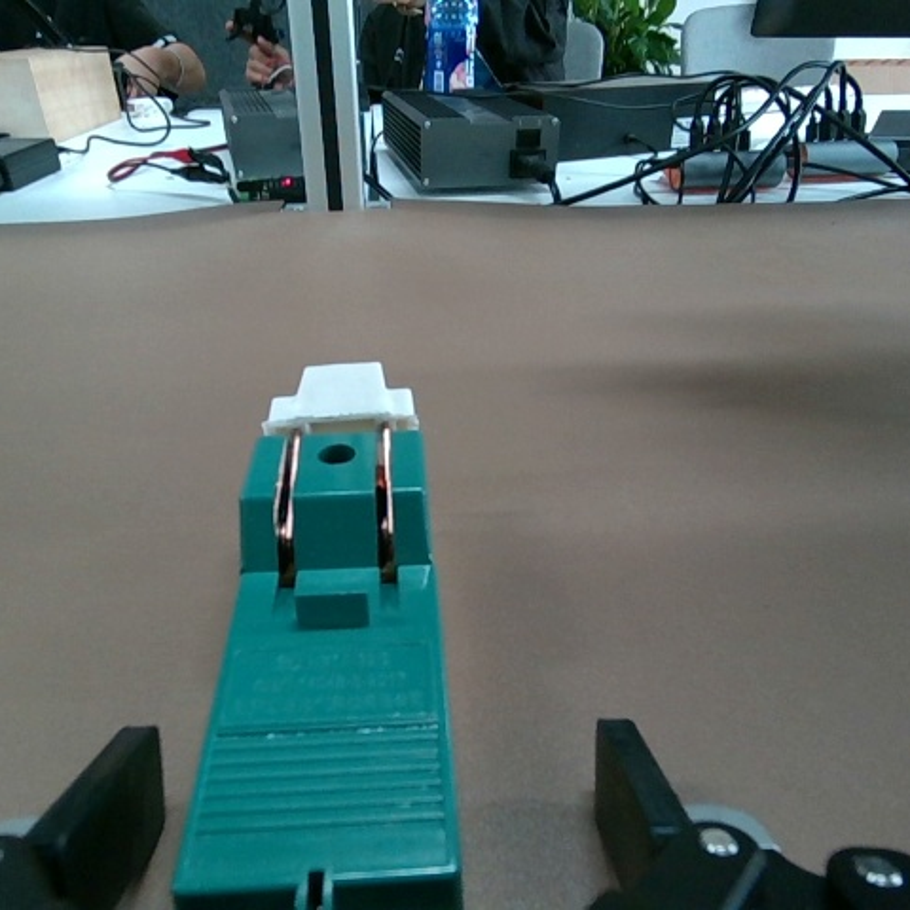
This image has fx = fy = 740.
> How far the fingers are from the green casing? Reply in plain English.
approx 49mm
